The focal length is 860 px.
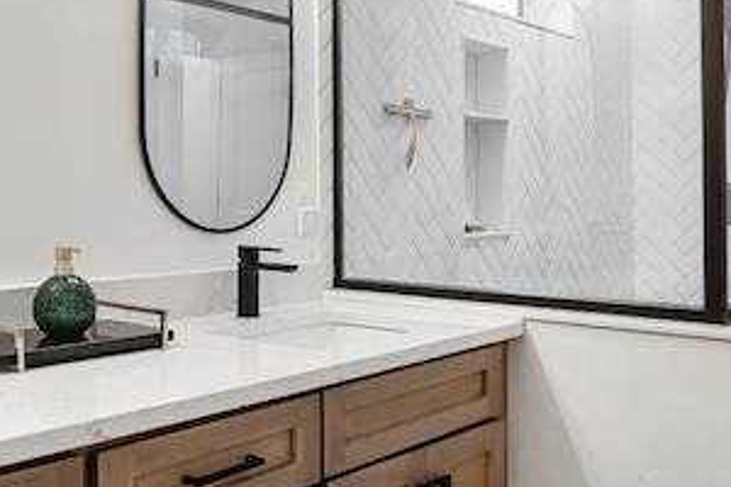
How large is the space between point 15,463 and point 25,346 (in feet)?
1.48

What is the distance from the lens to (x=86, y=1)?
1790 millimetres

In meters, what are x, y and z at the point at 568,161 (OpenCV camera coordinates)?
(0.68, -0.28, 3.08)

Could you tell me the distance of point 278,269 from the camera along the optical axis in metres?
2.01

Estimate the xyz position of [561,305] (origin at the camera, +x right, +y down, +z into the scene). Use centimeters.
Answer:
(43, 14, 204)

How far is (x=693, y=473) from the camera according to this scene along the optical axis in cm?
186

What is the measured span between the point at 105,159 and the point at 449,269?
3.89 ft

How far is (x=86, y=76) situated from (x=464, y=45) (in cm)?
149

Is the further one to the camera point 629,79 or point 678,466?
point 629,79

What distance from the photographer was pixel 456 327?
1989 mm

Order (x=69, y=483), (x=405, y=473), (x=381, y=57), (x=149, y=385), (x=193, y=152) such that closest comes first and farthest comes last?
(x=69, y=483) < (x=149, y=385) < (x=405, y=473) < (x=193, y=152) < (x=381, y=57)

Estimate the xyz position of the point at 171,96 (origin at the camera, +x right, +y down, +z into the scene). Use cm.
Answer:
(-46, -35, 199)

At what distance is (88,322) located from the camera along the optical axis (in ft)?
5.07

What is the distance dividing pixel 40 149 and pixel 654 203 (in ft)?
5.11

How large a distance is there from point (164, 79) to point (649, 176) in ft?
4.76

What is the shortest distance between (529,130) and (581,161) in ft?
0.66

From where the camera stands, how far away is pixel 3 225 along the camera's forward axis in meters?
1.64

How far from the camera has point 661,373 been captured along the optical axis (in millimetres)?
1876

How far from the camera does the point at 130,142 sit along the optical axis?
1.90 meters

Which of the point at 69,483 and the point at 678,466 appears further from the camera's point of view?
the point at 678,466

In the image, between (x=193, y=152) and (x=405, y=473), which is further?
(x=193, y=152)

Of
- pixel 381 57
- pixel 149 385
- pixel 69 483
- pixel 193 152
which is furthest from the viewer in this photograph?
pixel 381 57

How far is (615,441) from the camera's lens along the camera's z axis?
1942 millimetres
